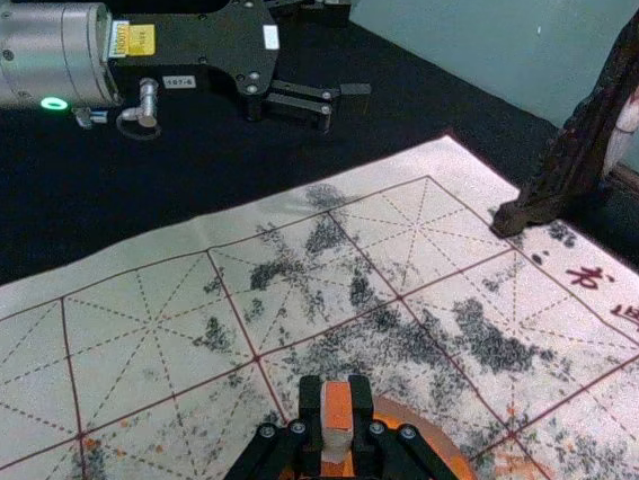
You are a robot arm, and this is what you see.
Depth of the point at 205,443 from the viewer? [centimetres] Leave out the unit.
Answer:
22
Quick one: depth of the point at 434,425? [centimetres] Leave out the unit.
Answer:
21
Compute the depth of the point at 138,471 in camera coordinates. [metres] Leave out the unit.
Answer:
0.21
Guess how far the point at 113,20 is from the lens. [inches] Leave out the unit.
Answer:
10
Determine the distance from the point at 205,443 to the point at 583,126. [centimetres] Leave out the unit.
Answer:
29
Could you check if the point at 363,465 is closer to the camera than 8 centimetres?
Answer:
No.
